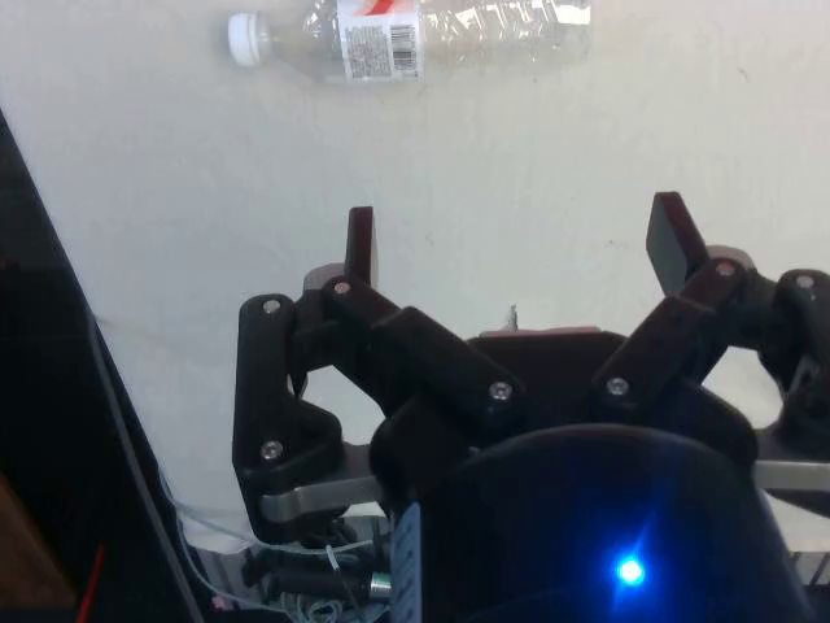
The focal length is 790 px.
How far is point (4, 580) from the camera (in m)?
1.926
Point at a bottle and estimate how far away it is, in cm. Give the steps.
Location: (365, 42)
Opposite edges: (228, 42), (588, 42)
Apparent span = 588 - 228 = 360 px
True span ≈ 22.6 cm
Distance = focal length × true span / apparent span = 790 × 22.6 / 360 = 49.6 cm
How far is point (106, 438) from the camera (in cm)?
190.9
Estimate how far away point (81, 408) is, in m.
1.840
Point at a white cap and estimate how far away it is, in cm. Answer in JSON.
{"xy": [243, 25], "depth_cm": 49.7}
